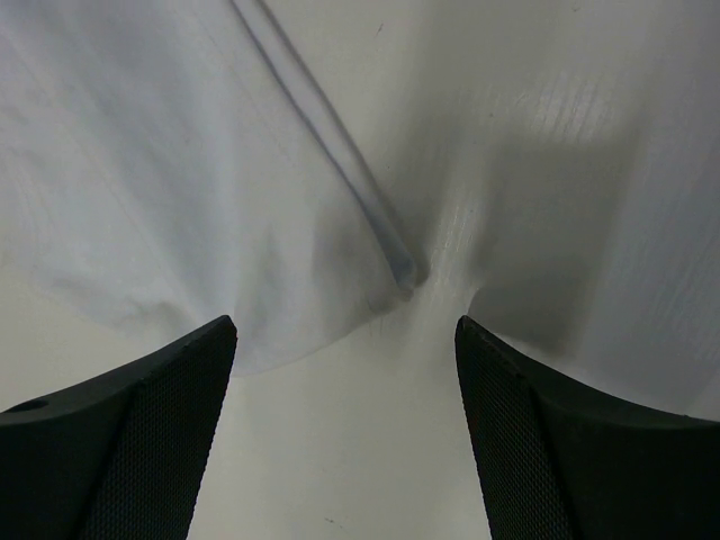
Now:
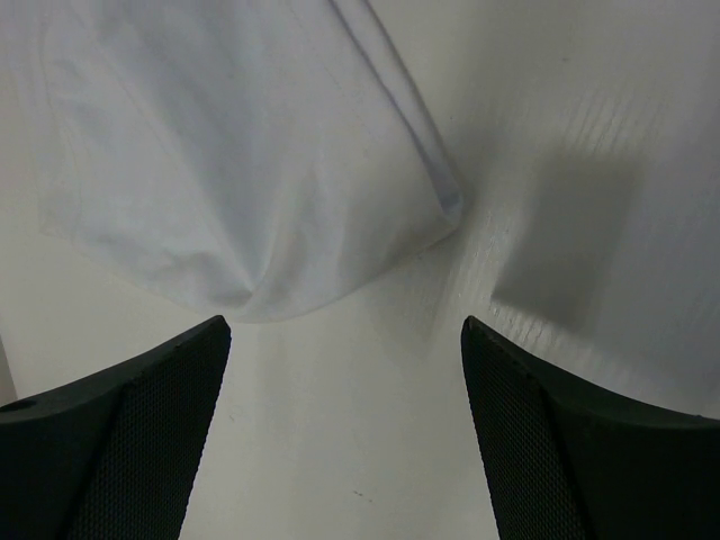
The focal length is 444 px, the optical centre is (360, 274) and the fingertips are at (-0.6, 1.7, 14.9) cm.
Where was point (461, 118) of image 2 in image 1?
[401, 167]
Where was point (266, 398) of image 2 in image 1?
[234, 442]
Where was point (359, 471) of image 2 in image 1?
[329, 501]
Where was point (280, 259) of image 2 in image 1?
[242, 316]
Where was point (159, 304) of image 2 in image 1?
[125, 349]
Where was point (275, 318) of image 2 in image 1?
[239, 373]
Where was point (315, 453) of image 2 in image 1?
[285, 488]
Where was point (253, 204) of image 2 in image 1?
[212, 260]
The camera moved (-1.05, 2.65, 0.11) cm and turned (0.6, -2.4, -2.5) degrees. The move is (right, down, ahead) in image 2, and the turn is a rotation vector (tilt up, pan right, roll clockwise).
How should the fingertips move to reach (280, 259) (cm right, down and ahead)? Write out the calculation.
In image 1: (242, 316)
Lens distortion: small
Without the rotation = (242, 316) rotated by (-0.6, 2.4, 2.5) degrees = (260, 316)
Shift in y = 316 - 259 = 57 px
Pixels from centre = 316 - 274 = 42 px
Depth = (focal length · move down - pixels from centre · move ahead) / shift = (444 · 2.65 - 42 · 0.11) / 57 = (1176.6 - 4.62) / 57 = 1171.98 / 57 = 20.6 cm
Right of the camera = (x - centre x) · depth / focal length = (280 - 360) · 20.6 / 444 = -3.7 cm
Down from the camera = (y - centre y) · depth / focal length = (259 - 274) · 20.6 / 444 = -0.7 cm
From the fingertips = (right, down, depth) - fingertips = (-3.7, -0.7, 20.6) - (-0.6, 1.7, 14.9) = (-3.1, -2.4, 5.7) cm
Would closing now pinch that exact spot? no
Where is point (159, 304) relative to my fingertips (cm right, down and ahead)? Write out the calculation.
In image 1: (125, 349)
Lens distortion: small
Without the rotation = (125, 349) rotated by (-0.6, 2.4, 2.5) degrees = (145, 342)
Shift in y = 342 - 304 = 38 px
Pixels from centre = 342 - 274 = 68 px
Depth = (focal length · move down - pixels from centre · move ahead) / shift = (444 · 2.65 - 68 · 0.11) / 38 = (1176.6 - 7.48) / 38 = 1169.12 / 38 = 30.8 cm
Right of the camera ≈ -14.1 cm
Down from the camera ≈ 2.1 cm
From the fingertips = (right, down, depth) - fingertips = (-14.1, 2.1, 30.8) - (-0.6, 1.7, 14.9) = (-13.5, 0.4, 15.9) cm
Would closing now pinch that exact spot? no
